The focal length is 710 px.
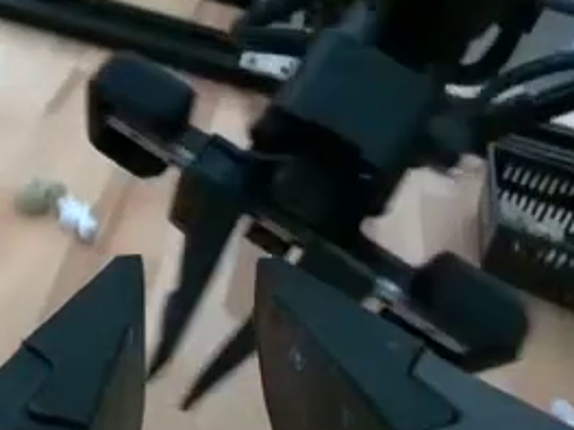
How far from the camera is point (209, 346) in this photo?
406 mm

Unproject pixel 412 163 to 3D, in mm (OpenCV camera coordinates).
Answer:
(38, -17, 237)

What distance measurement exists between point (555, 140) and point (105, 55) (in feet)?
1.381

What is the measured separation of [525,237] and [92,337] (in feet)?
1.524

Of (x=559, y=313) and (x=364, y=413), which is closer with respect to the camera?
(x=364, y=413)

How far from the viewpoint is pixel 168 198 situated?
49.5 cm

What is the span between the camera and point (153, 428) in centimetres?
35.3

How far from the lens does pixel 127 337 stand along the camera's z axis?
0.077 m

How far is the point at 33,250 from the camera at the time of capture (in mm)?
417

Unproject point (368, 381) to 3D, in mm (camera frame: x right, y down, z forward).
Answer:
(7, 16, 72)

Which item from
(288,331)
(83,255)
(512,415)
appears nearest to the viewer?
(512,415)

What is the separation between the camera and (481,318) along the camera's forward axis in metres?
0.266

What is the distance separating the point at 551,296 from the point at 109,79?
376 millimetres

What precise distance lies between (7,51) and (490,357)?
0.486 m

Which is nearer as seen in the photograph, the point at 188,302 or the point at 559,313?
the point at 188,302

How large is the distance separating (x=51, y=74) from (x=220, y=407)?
13.31 inches

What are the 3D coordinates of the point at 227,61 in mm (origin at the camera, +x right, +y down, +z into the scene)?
(-56, -141, 642)

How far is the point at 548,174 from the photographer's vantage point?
1.947 ft

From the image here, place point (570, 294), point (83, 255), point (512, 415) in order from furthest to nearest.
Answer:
point (570, 294) > point (83, 255) > point (512, 415)

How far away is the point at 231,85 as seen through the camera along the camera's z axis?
2.117ft

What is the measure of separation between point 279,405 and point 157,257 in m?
0.360

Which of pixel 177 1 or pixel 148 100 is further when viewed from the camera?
pixel 177 1

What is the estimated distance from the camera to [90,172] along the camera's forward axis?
1.604 ft
